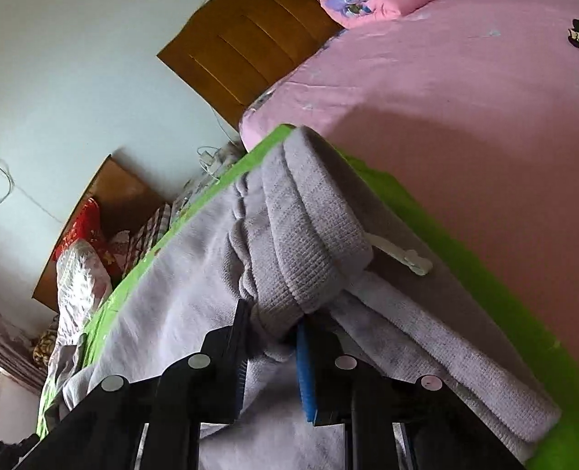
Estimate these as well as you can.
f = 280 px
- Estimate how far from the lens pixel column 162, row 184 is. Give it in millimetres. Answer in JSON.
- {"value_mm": 1577}
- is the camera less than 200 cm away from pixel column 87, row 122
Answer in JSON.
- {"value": true}
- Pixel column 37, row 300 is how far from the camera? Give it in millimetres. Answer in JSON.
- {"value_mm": 1596}
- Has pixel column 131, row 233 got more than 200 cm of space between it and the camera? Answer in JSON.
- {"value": false}
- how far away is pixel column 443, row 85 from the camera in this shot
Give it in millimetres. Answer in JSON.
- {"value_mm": 380}
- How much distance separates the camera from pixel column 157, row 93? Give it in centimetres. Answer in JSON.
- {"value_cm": 130.0}
